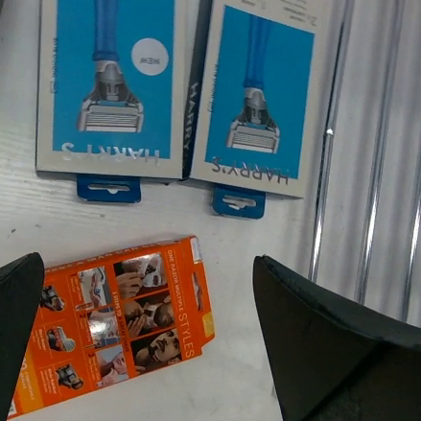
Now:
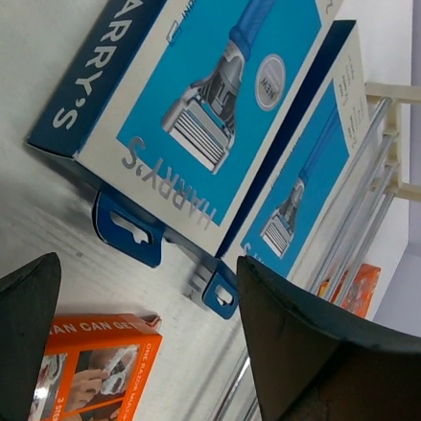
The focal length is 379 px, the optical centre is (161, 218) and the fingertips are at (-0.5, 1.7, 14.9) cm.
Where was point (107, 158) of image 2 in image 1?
[56, 161]
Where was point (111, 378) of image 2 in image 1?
[148, 276]
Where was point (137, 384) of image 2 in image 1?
[176, 278]
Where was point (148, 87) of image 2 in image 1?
[56, 118]
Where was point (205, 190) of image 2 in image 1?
[139, 144]
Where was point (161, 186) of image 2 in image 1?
[99, 158]
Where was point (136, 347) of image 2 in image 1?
[158, 254]
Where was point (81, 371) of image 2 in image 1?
[121, 274]
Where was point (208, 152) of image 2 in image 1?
[125, 123]
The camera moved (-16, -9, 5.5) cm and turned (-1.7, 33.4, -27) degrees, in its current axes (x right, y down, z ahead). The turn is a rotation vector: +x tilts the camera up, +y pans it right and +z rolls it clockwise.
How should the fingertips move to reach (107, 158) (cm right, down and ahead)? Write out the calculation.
Match in image 1: (56, 161)
Lens distortion: small
Corrected for the turn = (56, 161) rotated by (1.7, -33.4, 27) degrees = (-194, -2)
Disparity in x = -194 − 107 = -301 px
Pixels from centre = -194 − 161 = -355 px
Depth = (focal length × move right − pixels from centre × move ahead) / disparity = (379 × (-16) − (-355) × 5.5) / (-301) = (-6064 − (-1952.5)) / (-301) = -4111.5 / (-301) = 13.7 cm
Right of the camera = (x − centre x) × depth / focal length = (107 − 161) × 13.7 / 379 = -2.0 cm
Down from the camera = (y − centre y) × depth / focal length = (158 − 218) × 13.7 / 379 = -2.2 cm
From the fingertips = (right, down, depth) − fingertips = (-2.0, -2.2, 13.7) − (-0.5, 1.7, 14.9) = (-1.5, -3.9, -1.2) cm
Between the fingers? no
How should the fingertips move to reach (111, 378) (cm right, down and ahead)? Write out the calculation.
Match in image 1: (148, 276)
Lens distortion: small
Corrected for the turn = (148, 276) rotated by (1.7, -33.4, 27) degrees = (-129, 201)
Disparity in x = -129 − 111 = -240 px
Pixels from centre = -129 − 161 = -290 px
Depth = (focal length × move right − pixels from centre × move ahead) / disparity = (379 × (-16) − (-290) × 5.5) / (-240) = (-6064 − (-1595)) / (-240) = -4469 / (-240) = 18.6 cm
Right of the camera = (x − centre x) × depth / focal length = (111 − 161) × 18.6 / 379 = -2.5 cm
Down from the camera = (y − centre y) × depth / focal length = (378 − 218) × 18.6 / 379 = 7.9 cm
From the fingertips = (right, down, depth) − fingertips = (-2.5, 7.9, 18.6) − (-0.5, 1.7, 14.9) = (-2.0, 6.2, 3.7) cm
Between the fingers? no
